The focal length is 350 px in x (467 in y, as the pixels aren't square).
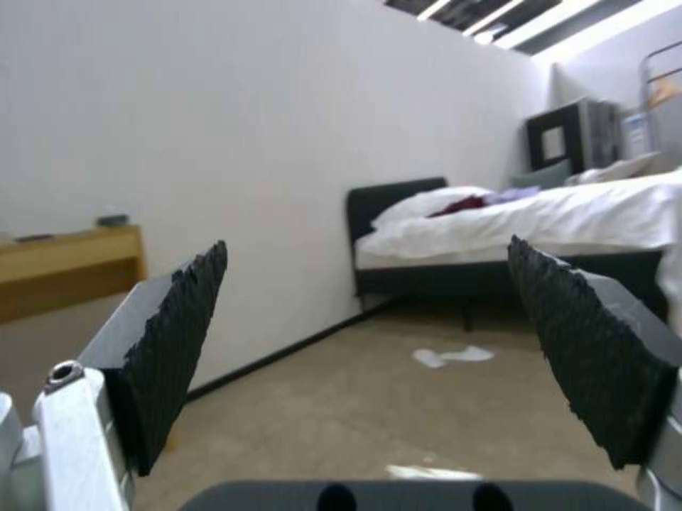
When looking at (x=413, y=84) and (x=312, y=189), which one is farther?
(x=413, y=84)

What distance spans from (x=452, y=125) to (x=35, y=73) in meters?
3.529

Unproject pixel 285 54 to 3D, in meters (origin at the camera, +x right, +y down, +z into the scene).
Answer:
(-0.427, -1.135, 2.583)

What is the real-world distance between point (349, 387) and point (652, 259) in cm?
138.9

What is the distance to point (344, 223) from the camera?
285.5cm

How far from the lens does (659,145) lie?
11.786 ft

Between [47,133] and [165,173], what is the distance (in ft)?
1.773

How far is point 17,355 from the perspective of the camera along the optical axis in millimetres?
1614

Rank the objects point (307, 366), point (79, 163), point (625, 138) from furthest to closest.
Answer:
point (625, 138) → point (307, 366) → point (79, 163)

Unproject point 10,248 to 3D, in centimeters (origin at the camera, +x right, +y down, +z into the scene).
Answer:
(-127.2, -2.1, 131.7)

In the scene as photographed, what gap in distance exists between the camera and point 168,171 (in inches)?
80.36

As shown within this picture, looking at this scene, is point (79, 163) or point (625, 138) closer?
point (79, 163)

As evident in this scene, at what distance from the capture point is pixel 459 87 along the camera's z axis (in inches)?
157.43

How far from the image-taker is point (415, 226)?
2.421m

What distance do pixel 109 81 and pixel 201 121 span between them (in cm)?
49.5

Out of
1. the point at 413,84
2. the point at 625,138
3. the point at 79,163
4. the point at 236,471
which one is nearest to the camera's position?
the point at 236,471

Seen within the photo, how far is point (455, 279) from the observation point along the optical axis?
2181mm

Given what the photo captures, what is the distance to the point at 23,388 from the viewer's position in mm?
1622

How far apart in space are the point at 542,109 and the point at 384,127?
3621mm

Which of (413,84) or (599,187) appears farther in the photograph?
(413,84)

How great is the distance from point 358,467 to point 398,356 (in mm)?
901

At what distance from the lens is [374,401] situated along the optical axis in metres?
1.609

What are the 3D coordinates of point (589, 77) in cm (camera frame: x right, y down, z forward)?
(385.8, -209.3, 536.7)
